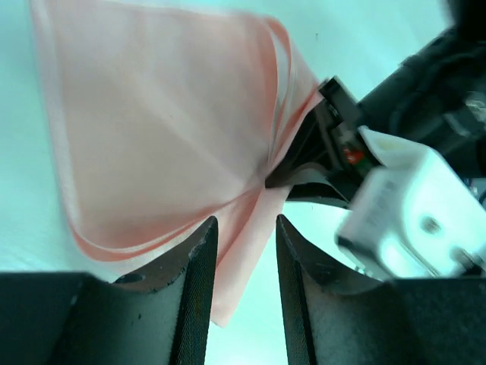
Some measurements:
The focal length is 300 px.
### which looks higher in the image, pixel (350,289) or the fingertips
In the image, the fingertips appear higher than pixel (350,289).

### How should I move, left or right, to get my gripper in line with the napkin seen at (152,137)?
Left, as far as I can tell.

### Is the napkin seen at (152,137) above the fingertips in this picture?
Yes.

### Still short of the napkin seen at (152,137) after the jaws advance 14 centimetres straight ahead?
No

